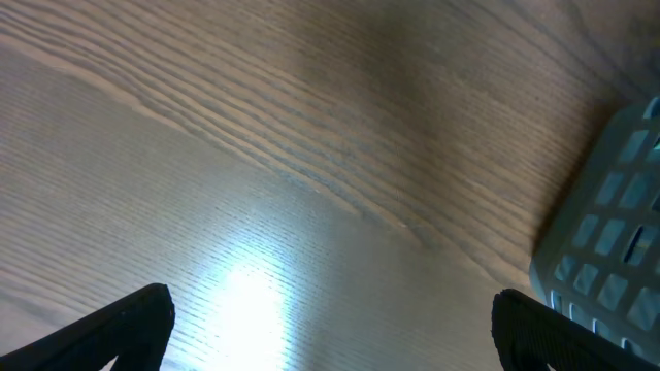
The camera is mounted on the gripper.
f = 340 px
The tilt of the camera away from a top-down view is 6°.
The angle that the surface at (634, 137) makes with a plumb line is 11°.
